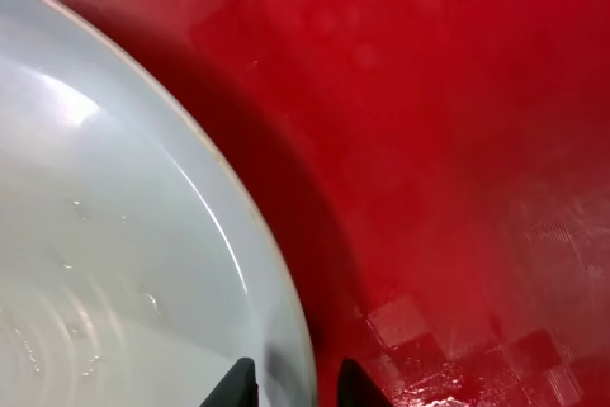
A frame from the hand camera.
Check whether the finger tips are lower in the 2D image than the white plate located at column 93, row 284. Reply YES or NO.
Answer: YES.
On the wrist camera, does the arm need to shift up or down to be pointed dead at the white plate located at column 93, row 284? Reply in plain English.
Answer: To be aimed dead at the white plate located at column 93, row 284, I should move in my camera view up.
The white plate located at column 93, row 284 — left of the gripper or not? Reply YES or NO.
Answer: YES
